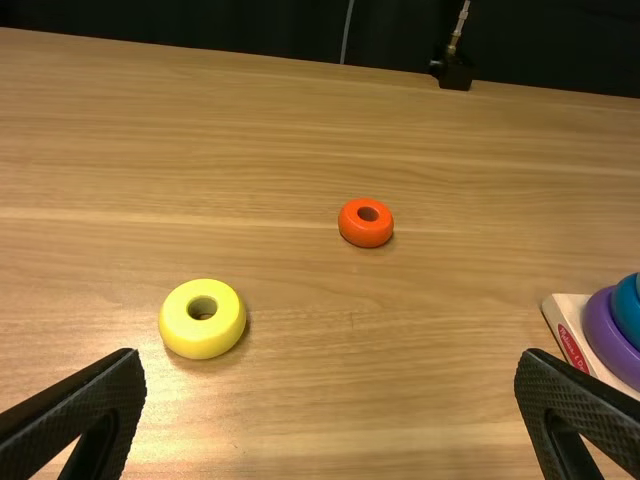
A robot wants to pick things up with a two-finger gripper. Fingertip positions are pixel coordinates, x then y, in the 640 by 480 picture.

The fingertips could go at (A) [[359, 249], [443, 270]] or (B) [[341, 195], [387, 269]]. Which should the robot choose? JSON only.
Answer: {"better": "B", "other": "finger_hits_object"}

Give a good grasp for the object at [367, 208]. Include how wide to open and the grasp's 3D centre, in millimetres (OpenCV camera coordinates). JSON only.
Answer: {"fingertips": [[325, 218], [402, 240]], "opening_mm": 64, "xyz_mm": [32, -7, 311]}

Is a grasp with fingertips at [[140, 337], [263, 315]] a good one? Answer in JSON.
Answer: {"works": true}

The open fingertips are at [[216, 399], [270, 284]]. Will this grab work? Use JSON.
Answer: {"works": false, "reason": "slips"}

